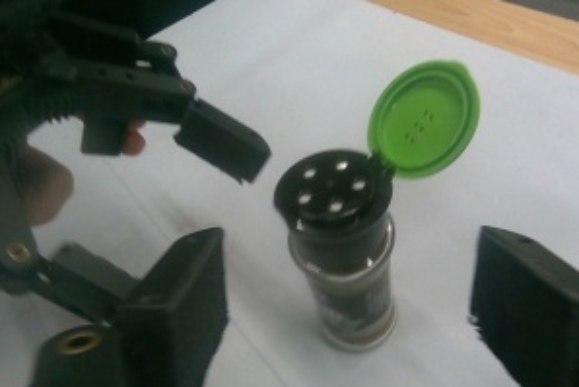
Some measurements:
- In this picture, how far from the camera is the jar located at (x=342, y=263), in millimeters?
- Somewhere near 150 mm.
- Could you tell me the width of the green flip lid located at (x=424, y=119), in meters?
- 0.037 m or so.
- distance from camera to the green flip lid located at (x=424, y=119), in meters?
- 0.144 m, roughly.
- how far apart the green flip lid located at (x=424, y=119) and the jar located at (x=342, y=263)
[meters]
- About 0.057 m, straight-line.
